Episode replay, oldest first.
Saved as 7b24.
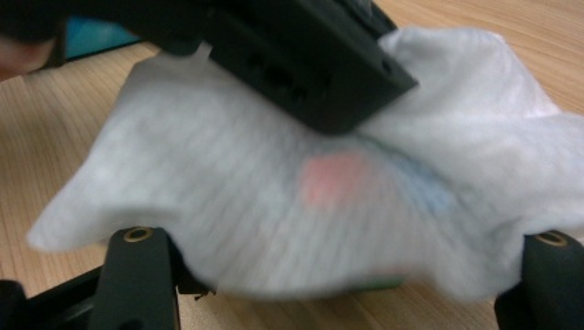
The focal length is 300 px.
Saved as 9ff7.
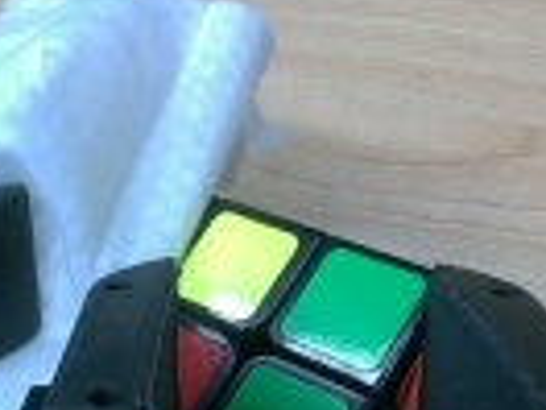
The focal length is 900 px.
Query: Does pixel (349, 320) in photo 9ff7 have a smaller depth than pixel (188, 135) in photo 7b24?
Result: no
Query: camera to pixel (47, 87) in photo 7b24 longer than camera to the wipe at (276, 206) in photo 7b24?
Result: yes
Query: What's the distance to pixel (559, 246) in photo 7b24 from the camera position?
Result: 6.2 cm
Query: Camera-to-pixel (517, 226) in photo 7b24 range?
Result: 6.3 cm
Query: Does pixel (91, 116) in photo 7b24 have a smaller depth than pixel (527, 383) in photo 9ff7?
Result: no
